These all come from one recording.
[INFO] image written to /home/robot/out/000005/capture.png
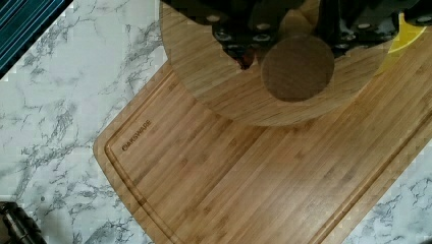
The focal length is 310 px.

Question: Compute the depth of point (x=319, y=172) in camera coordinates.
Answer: around 34.0 centimetres

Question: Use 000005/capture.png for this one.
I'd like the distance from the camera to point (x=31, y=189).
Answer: around 43.6 centimetres

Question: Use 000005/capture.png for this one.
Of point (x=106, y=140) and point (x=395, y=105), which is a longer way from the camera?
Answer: point (x=106, y=140)

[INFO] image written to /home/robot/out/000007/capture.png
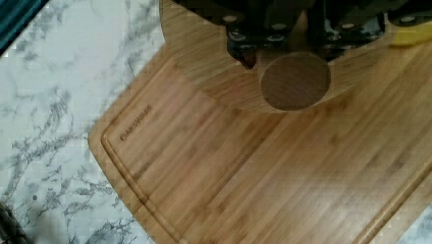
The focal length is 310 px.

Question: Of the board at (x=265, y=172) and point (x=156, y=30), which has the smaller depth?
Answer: the board at (x=265, y=172)

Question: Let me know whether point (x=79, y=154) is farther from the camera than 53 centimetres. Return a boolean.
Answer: false

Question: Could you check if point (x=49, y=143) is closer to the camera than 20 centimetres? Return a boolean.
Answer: false

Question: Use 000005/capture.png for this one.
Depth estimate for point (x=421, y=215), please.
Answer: around 31.6 centimetres

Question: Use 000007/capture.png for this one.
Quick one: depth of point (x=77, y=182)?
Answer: around 36.4 centimetres

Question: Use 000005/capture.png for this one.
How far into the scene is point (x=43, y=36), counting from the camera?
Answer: around 49.3 centimetres

